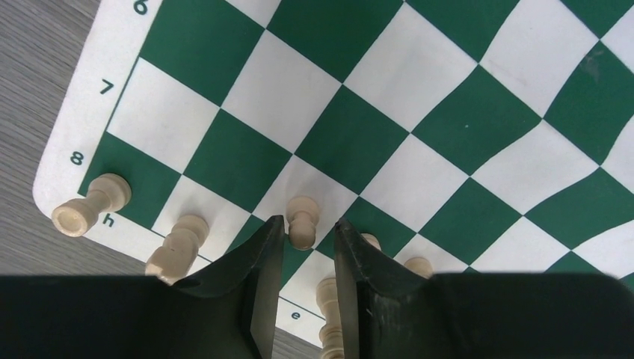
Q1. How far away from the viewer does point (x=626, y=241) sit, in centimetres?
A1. 16 centimetres

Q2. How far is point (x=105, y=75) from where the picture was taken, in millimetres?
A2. 132 millimetres

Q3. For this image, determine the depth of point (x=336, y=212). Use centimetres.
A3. 16 centimetres

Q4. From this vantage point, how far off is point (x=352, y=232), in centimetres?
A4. 12 centimetres

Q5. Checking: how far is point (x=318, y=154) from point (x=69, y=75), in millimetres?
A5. 109 millimetres

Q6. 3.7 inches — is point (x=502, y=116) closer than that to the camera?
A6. no

